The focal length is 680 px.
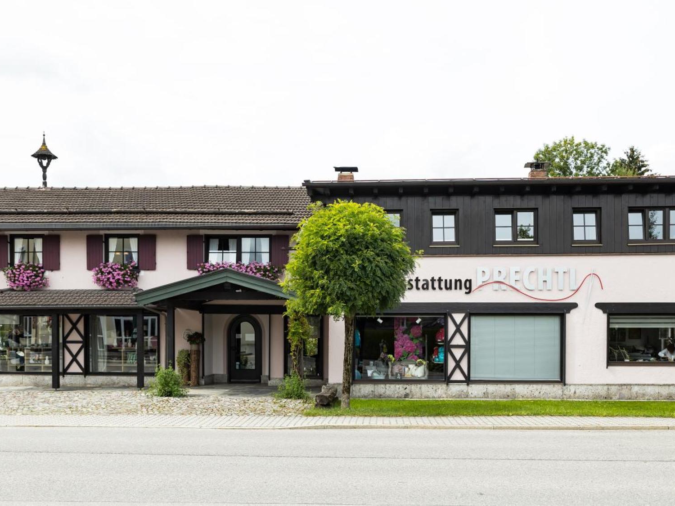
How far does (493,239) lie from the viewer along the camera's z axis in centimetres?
1893

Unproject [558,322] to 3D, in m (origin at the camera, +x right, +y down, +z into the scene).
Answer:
(6.16, 1.95, 18.92)

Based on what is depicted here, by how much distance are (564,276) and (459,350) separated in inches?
139

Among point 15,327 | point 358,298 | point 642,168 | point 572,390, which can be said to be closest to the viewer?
point 358,298

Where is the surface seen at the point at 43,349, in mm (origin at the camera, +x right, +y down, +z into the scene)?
(-9330, 3076, 21872)

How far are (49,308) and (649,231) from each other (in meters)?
17.0

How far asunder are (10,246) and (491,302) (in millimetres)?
15108

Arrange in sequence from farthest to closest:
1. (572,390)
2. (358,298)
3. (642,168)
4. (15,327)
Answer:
(642,168)
(15,327)
(572,390)
(358,298)

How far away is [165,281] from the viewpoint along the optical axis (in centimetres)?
2144

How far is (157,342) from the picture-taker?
21629 millimetres

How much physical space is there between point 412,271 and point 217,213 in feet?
25.9

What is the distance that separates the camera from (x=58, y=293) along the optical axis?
829 inches

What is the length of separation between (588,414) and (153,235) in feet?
44.7

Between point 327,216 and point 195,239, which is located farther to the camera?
point 195,239

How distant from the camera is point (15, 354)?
21952 mm

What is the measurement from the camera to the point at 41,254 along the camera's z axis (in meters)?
22.0

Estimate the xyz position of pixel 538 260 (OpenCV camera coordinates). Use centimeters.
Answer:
(556, 20, 1876)

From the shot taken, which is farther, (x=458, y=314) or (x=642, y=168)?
(x=642, y=168)

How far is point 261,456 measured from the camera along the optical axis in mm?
10462

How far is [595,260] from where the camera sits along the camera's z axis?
18632 millimetres

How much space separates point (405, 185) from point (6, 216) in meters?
12.8

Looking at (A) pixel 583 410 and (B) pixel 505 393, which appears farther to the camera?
(B) pixel 505 393

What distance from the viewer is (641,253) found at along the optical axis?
60.8ft
